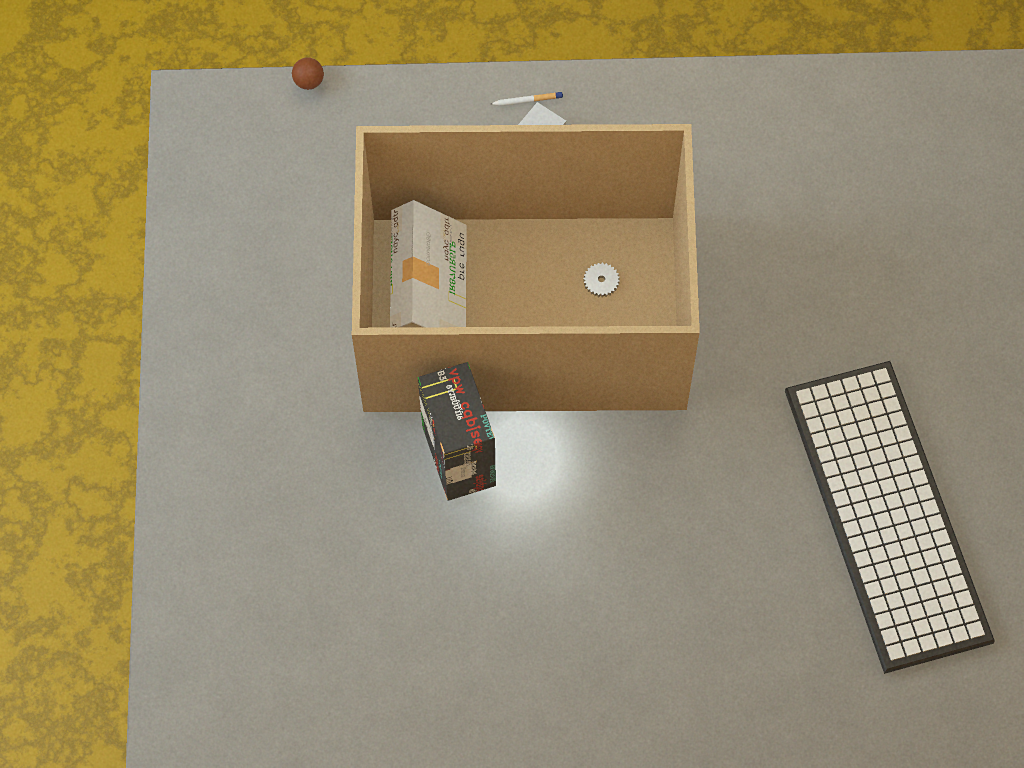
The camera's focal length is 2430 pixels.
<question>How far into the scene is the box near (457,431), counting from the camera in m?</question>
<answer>2.68 meters</answer>
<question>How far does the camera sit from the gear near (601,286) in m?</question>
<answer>2.91 meters</answer>
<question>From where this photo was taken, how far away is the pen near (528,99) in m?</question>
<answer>3.01 meters</answer>
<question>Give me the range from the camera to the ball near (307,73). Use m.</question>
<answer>2.99 meters</answer>
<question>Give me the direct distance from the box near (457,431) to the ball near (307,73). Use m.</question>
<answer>0.57 meters</answer>
